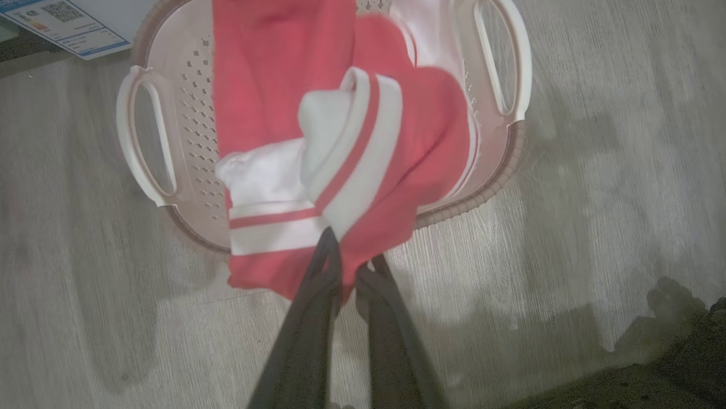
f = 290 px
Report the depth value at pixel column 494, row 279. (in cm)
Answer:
Pixel column 494, row 279 sits about 38.6 cm away.
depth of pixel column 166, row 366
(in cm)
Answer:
I'd say 40.2 cm.
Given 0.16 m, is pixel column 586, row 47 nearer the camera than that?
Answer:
No
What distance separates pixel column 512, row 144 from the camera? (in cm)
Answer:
21.4 cm or so.
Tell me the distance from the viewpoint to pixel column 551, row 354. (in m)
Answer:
Depth: 0.378 m.
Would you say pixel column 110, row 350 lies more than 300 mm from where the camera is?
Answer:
Yes
